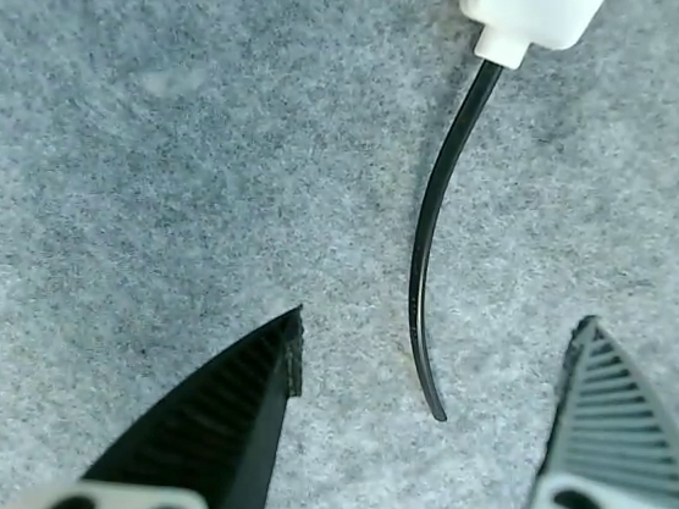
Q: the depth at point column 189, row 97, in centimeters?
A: Looks like 20.0 cm.
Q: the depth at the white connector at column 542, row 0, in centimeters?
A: Looks like 16.9 cm.
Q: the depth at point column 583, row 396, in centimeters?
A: Looks like 9.8 cm.
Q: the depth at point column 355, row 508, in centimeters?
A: Looks like 24.8 cm.
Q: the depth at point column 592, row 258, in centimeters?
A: Looks like 21.3 cm.
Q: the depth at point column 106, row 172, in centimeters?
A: Looks like 21.0 cm.
